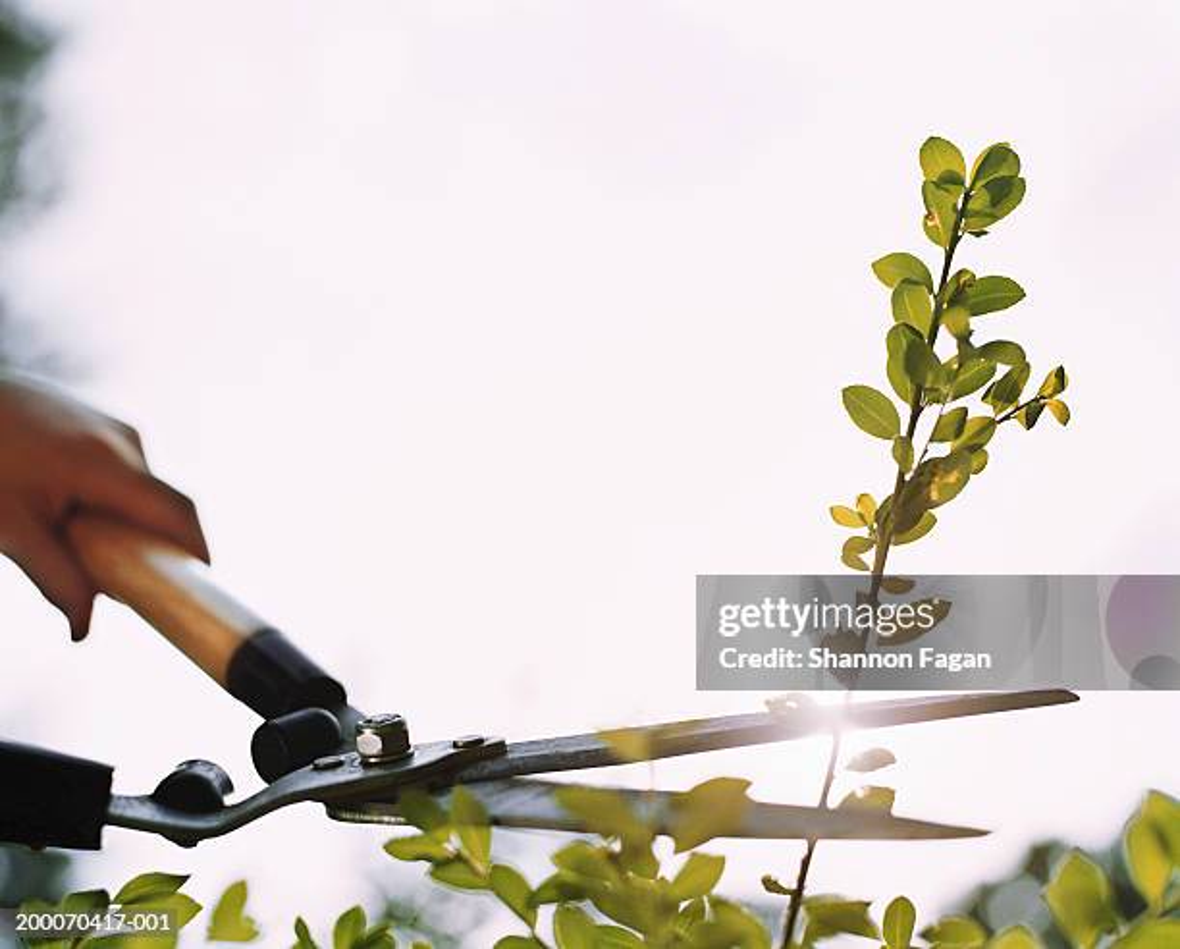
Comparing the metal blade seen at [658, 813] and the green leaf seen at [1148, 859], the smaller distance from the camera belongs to the green leaf.
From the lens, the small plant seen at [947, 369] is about 26.7 inches away.
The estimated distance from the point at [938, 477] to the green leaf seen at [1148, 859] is 5.6 inches.
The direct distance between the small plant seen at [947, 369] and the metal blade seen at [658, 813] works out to 6.4 inches.
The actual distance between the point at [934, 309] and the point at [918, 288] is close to 0.4 inches.
